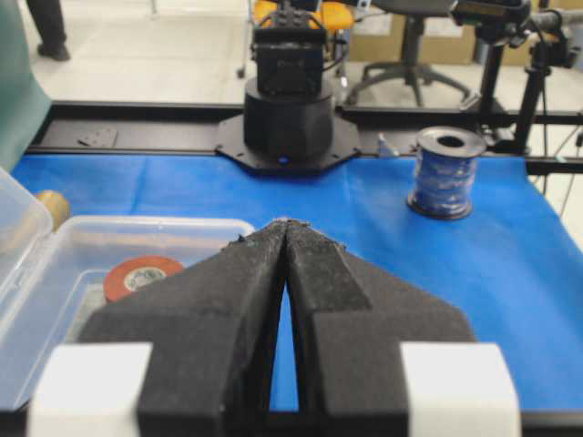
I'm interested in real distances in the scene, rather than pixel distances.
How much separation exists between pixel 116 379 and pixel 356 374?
0.114 ft

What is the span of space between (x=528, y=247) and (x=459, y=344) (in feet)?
2.127

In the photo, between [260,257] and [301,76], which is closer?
[260,257]

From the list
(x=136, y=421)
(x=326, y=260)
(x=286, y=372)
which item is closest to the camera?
(x=136, y=421)

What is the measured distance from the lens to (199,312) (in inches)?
3.71

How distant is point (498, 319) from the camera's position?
57.0 cm

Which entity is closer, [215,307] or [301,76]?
[215,307]

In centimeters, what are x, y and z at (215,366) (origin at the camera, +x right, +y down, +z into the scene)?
(-1.0, 2.3, 8.8)

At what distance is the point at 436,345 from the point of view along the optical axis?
0.279 feet

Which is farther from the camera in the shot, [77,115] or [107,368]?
[77,115]

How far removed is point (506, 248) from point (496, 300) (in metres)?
0.104

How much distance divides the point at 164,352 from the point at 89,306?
1.522 feet

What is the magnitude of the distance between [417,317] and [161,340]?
4.0cm

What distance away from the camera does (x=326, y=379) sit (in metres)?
0.085

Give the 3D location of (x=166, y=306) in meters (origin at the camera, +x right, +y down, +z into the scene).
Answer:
(-0.019, 0.015, 0.096)

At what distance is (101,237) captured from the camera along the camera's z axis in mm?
550

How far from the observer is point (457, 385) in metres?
0.077

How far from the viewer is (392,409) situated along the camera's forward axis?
80 mm

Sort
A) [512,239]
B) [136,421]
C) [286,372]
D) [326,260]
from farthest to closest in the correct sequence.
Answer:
[512,239] → [286,372] → [326,260] → [136,421]

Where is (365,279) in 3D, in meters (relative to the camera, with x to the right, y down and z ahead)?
(0.016, 0.012, 0.110)

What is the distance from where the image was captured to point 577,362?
0.520m

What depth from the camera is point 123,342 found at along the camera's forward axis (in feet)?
0.287
